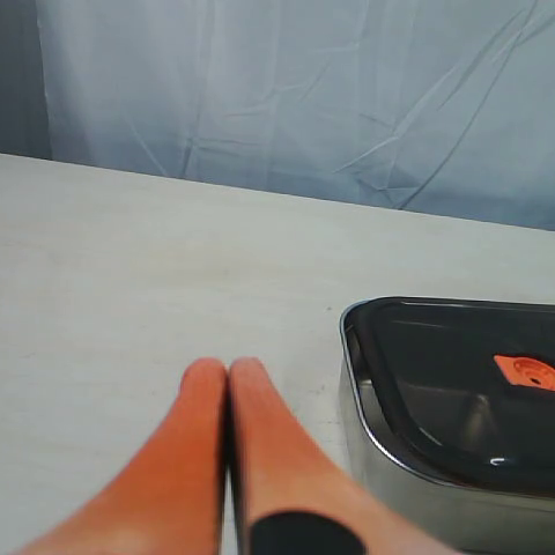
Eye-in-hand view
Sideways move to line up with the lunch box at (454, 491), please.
Right: 10.9cm.
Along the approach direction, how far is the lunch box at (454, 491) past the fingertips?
11.3cm.
